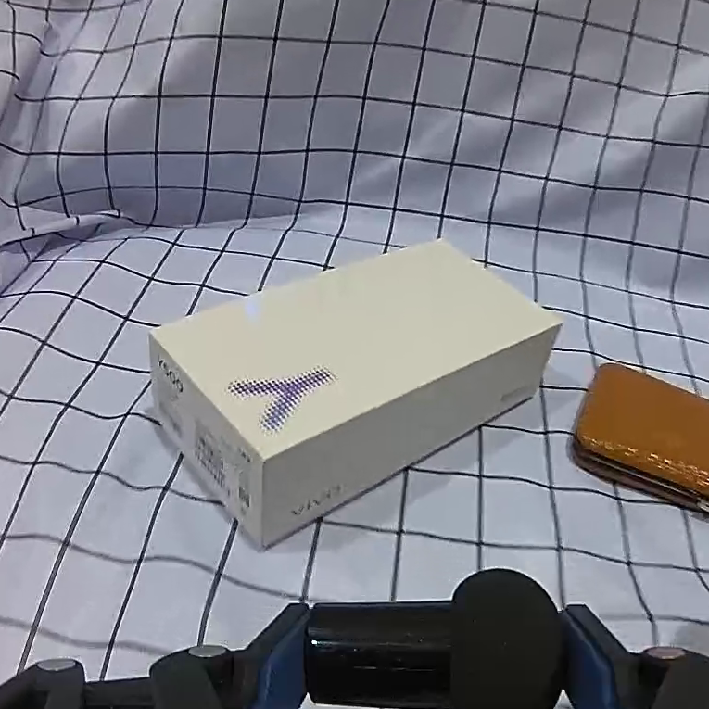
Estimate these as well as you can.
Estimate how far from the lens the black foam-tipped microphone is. 5.1 inches
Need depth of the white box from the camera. 10.5 inches
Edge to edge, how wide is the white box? 4.1 inches
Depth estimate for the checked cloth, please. 17.6 inches
